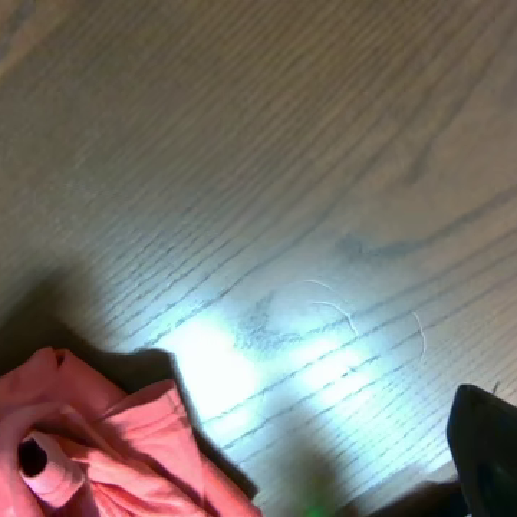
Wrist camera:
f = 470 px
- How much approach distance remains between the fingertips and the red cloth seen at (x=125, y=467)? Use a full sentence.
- For the fingertips to be even with the red cloth seen at (x=125, y=467), the arm must advance 4.5 in.
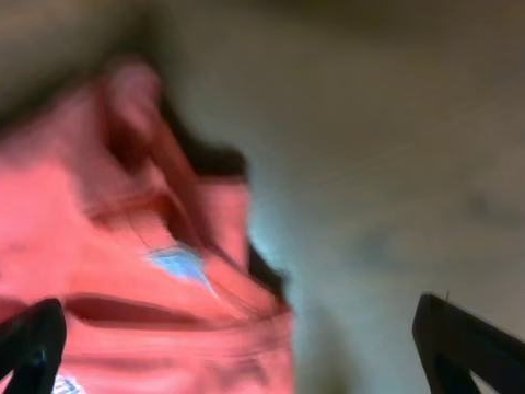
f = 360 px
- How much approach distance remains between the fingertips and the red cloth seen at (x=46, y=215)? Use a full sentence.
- For the fingertips to be even with the red cloth seen at (x=46, y=215), the arm must advance 3.6 in.
